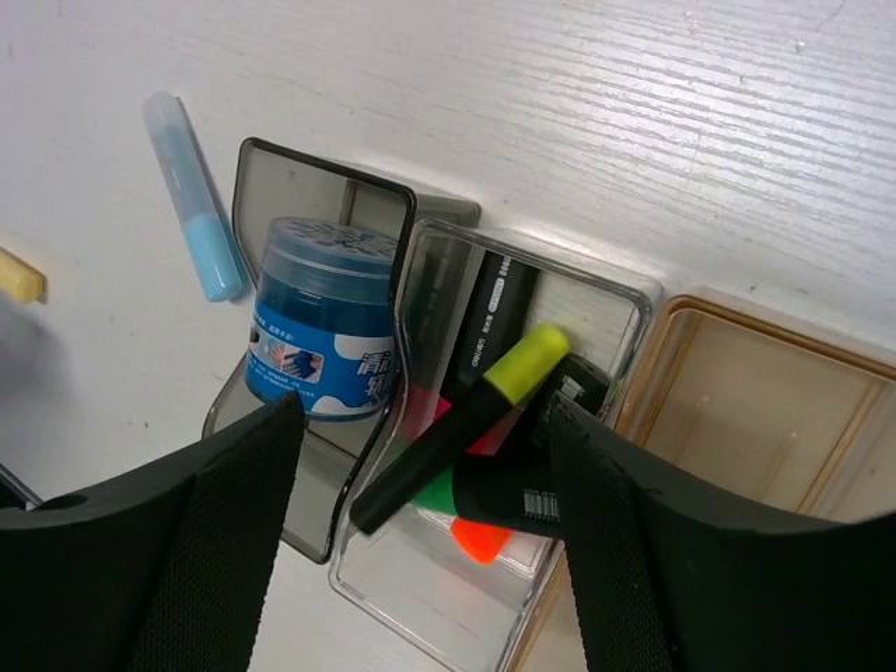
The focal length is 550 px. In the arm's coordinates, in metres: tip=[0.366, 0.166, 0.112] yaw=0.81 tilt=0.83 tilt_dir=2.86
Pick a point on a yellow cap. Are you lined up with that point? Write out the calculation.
Yellow cap: at (534, 357)
Going straight down, the gripper lands at: (511, 361)
Gap right in the image ≈ 0.007 m
Gap up in the image ≈ 0.001 m
Image right, in the arm's axes = (cos(yaw), sin(yaw)) = (cos(0.81), sin(0.81)) = (0.689, 0.724)
Image up, in the arm's axes = (-sin(yaw), cos(yaw)) = (-0.724, 0.689)
Move = gap right · image right + gap up · image up = 0.007 · (0.689, 0.724) + 0.001 · (-0.724, 0.689) = (0.004, 0.006) m
Goal = tip + move = (0.366, 0.166) + (0.004, 0.006) = (0.370, 0.172) m
Distance to move = √(0.004² + 0.006²) = 0.007 m
Lined up (within 0.02 m)? 0.007 < 0.02, so yes
